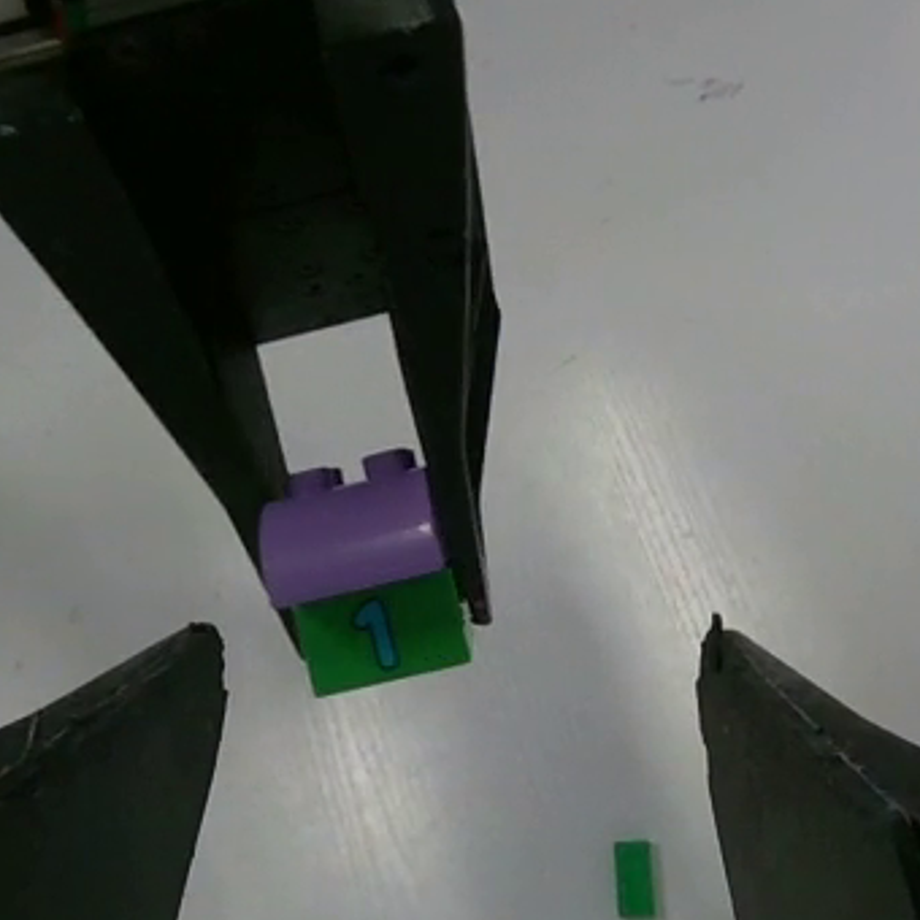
The real width of the purple lego at (331, 539) is roughly 0.031 metres.
Looking through the camera, the purple lego at (331, 539) is about 0.194 metres away.
